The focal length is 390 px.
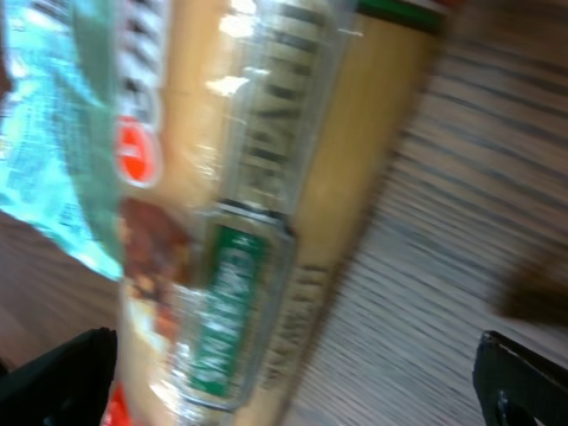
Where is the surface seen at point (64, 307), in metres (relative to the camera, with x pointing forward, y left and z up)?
(0.247, 0.140, -0.060)

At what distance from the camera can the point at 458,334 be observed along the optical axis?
111 millimetres

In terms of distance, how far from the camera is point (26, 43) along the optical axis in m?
0.13

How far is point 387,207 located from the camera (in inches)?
4.38

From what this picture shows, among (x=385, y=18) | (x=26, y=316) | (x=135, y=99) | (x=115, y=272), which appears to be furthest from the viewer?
(x=26, y=316)

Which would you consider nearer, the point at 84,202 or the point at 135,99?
the point at 135,99

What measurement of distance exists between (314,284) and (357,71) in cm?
5.8

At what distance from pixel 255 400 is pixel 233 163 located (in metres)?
0.09

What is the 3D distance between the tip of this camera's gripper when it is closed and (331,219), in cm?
3.5

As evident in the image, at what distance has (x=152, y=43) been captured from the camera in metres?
0.09

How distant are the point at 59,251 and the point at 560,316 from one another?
240 mm

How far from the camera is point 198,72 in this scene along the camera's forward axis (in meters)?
0.08

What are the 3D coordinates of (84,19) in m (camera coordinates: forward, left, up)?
(0.115, 0.060, 0.058)

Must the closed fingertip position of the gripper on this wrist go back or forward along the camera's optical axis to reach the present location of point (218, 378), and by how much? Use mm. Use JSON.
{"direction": "forward", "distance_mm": 26}

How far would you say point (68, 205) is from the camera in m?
0.14

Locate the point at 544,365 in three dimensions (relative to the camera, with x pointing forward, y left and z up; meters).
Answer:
(0.072, -0.050, -0.029)

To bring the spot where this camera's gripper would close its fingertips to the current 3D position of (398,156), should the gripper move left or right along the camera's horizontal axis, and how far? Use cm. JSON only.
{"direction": "right", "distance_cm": 3.0}

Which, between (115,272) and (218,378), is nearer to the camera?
(218,378)

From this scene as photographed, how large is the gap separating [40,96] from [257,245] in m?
0.10

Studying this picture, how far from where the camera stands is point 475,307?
0.11 metres

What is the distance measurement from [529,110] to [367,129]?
0.04m

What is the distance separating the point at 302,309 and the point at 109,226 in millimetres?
75

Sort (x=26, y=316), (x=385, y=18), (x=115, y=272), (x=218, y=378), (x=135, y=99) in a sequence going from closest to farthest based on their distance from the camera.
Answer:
(x=385, y=18) < (x=135, y=99) < (x=218, y=378) < (x=115, y=272) < (x=26, y=316)

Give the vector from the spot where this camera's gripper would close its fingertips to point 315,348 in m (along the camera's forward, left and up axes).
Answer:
(0.048, -0.010, -0.016)

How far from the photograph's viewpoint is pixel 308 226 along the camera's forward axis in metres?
0.10

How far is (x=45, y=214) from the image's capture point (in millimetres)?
150

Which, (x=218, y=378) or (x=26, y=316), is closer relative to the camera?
(x=218, y=378)
